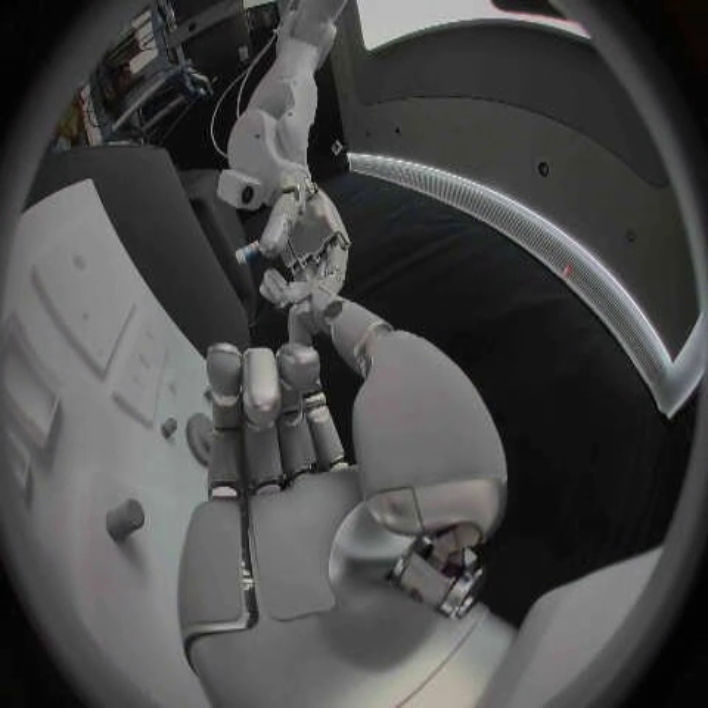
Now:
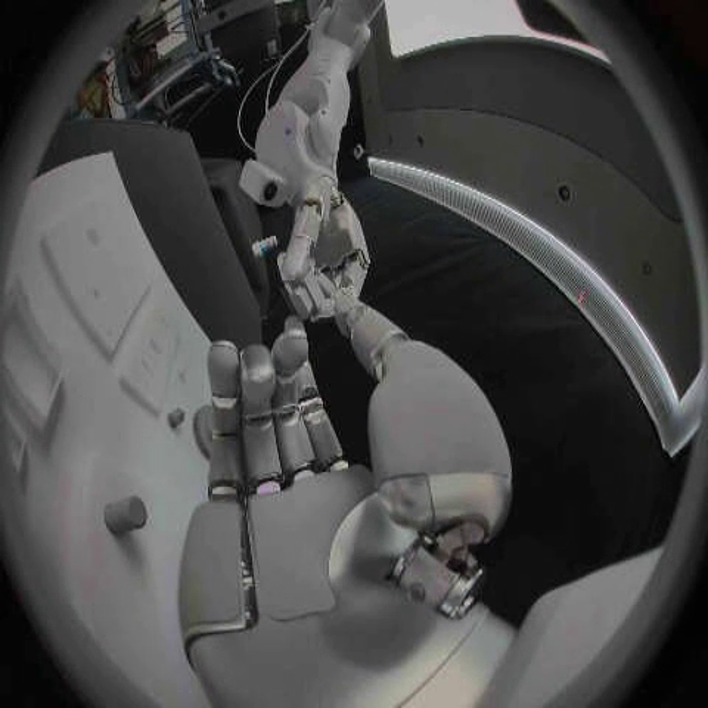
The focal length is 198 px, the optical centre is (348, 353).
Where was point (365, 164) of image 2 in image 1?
[344, 160]
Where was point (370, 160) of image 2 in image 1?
[349, 155]
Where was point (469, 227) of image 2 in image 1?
[451, 212]
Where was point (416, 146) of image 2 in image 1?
[394, 138]
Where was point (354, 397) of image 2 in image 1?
[346, 392]
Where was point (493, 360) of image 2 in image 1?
[481, 340]
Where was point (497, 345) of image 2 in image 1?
[485, 326]
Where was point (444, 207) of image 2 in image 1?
[425, 195]
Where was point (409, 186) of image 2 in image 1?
[389, 178]
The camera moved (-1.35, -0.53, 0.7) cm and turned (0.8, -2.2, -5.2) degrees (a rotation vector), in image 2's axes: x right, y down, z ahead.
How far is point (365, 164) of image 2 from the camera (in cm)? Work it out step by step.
In image 1: (344, 160)
Lens distortion: small
With the camera's turn undone = (344, 160) rotated by (-0.8, 2.2, 5.2) degrees = (369, 166)
Disparity in x = 369 - 365 = 4 px, too small to triangulate
Estimated depth ≈ 244.7 cm
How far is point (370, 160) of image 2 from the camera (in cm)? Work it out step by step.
In image 1: (349, 155)
Lens distortion: small
With the camera's turn undone = (349, 155) rotated by (-0.8, 2.2, 5.2) degrees = (374, 161)
Disparity in x = 374 - 370 = 4 px, too small to triangulate
Estimated depth ≈ 236.7 cm
